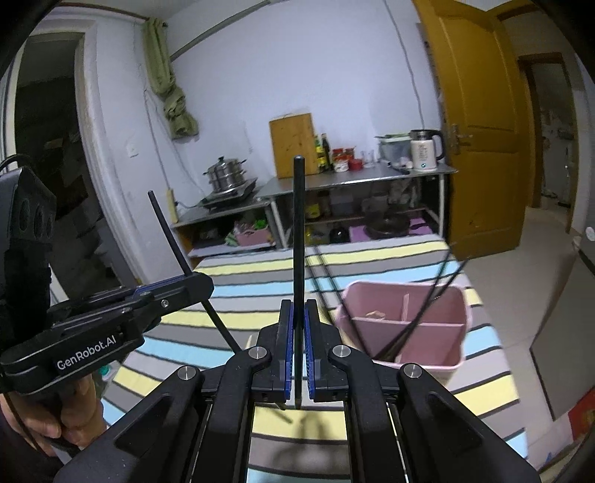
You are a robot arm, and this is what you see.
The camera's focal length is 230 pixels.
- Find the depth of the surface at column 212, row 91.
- Depth: 136.0 centimeters.
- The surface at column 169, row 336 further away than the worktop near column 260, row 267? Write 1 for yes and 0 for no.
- 0
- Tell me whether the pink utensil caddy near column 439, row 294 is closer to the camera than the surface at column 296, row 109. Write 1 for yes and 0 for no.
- 1
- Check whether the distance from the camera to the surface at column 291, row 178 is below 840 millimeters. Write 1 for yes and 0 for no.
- 0
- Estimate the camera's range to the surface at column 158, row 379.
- It's roughly 33.7 centimeters from the lens.
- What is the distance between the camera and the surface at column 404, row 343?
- Maybe 20.8 centimeters.
